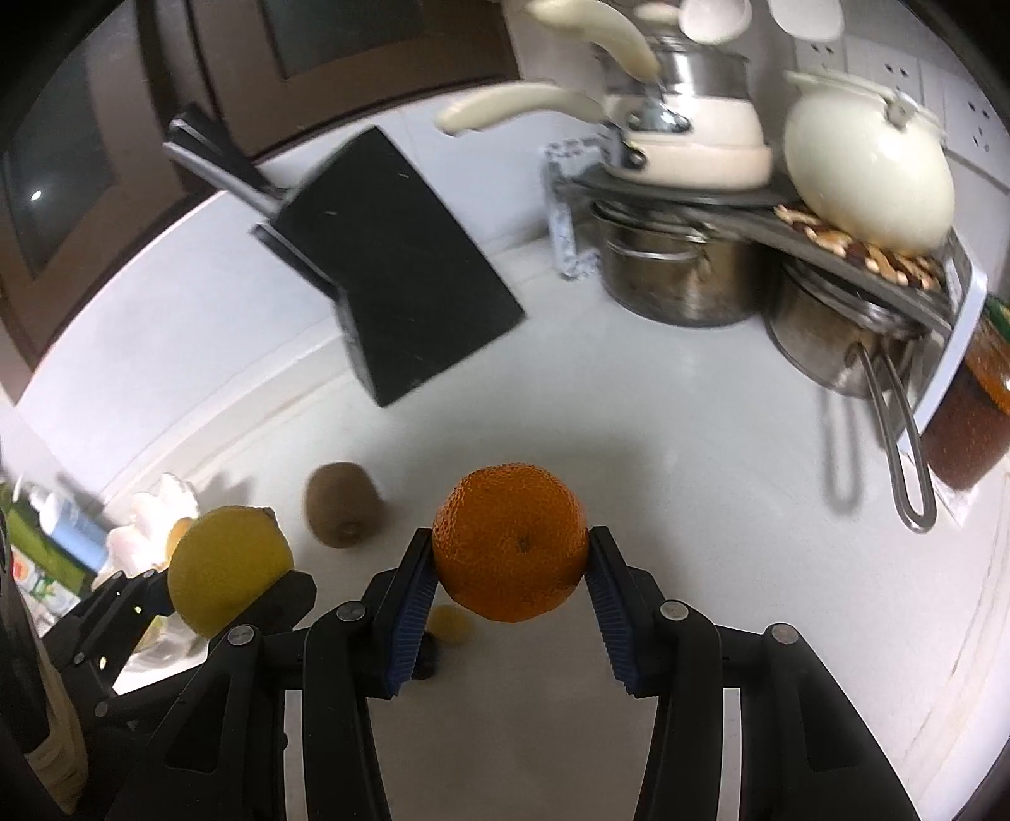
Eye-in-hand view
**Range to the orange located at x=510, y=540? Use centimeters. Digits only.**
9.8

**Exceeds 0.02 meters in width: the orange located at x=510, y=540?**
yes

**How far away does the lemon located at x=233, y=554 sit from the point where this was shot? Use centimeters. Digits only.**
11.0

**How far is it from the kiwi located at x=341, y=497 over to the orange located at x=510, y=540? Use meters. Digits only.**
0.168

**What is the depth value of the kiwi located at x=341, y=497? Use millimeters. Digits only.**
228

